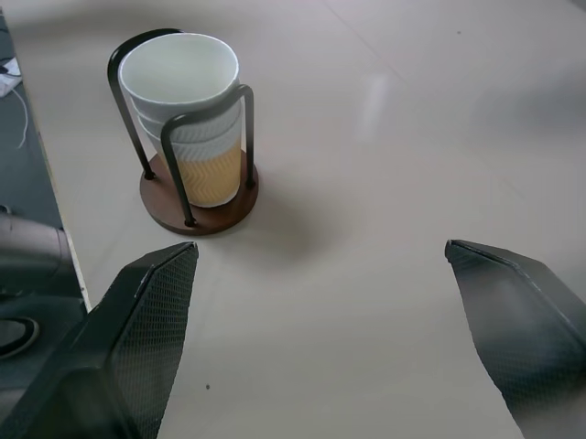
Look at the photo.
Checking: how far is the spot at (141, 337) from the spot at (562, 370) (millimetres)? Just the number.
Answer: 75
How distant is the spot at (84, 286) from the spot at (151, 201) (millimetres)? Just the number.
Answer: 83
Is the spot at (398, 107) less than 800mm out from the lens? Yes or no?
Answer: Yes.
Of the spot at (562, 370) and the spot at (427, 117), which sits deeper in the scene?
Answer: spot at (427, 117)
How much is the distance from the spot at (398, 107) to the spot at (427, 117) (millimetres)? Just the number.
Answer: 32
